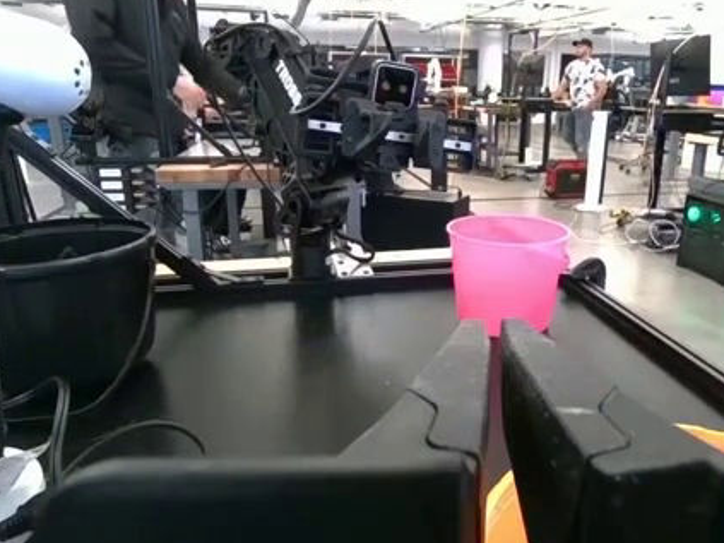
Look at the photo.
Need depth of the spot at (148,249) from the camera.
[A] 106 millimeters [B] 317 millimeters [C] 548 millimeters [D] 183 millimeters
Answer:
C
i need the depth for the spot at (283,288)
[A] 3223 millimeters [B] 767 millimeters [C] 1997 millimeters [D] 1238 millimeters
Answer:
B
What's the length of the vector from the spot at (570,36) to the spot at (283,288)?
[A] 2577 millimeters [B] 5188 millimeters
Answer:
B
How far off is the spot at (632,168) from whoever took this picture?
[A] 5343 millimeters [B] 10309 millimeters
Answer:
A
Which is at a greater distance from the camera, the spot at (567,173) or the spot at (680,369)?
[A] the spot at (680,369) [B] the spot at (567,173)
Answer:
B
